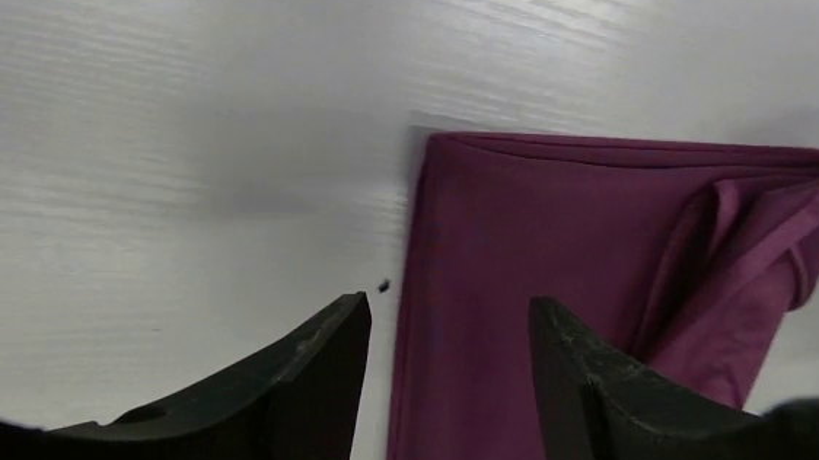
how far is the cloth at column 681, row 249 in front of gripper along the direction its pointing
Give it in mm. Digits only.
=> 58
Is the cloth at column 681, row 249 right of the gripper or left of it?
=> right
